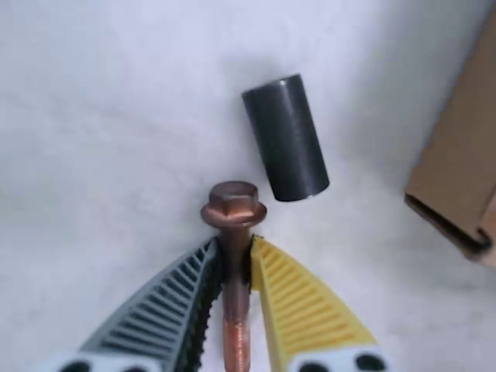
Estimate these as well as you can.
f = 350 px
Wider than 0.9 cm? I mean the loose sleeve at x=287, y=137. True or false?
true
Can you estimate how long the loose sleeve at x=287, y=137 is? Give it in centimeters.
~3.9 cm
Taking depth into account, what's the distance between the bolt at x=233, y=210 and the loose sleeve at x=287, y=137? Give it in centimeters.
~2.9 cm
